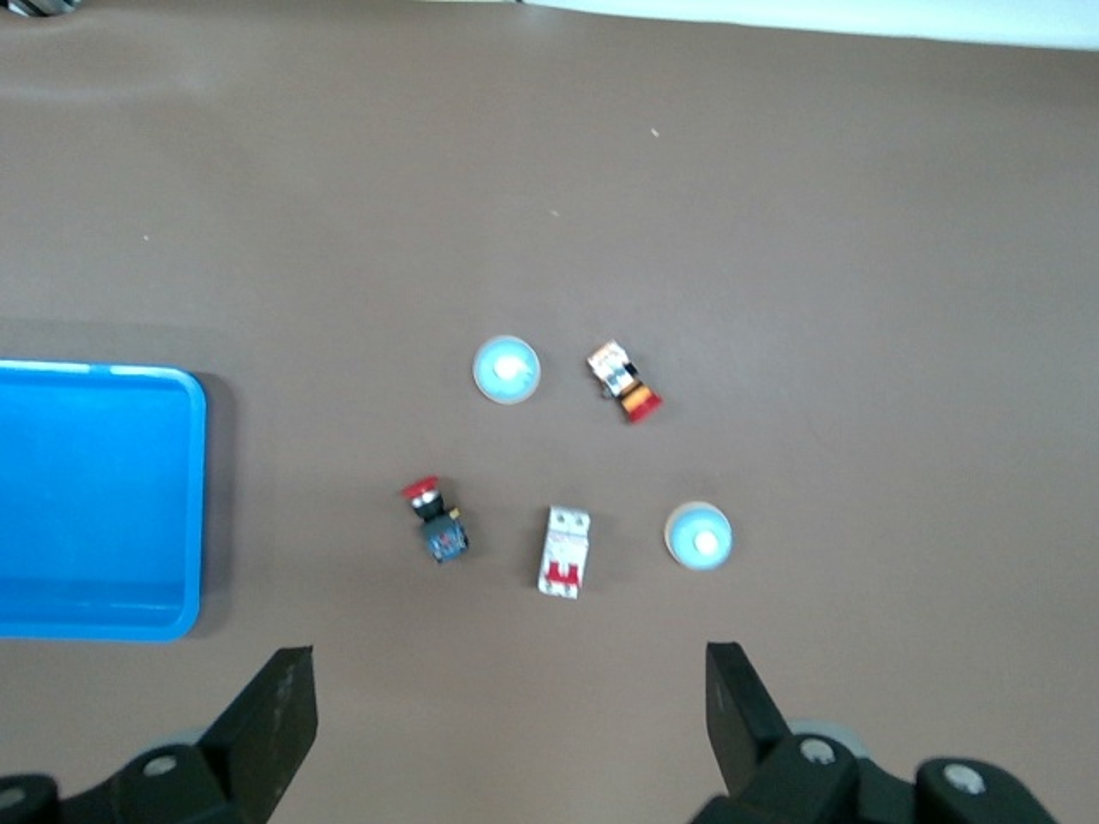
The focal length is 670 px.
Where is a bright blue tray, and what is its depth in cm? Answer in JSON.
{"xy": [100, 442], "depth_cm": 65.2}
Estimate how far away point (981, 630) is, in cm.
66.4
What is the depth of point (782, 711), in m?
0.66
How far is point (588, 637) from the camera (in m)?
0.66
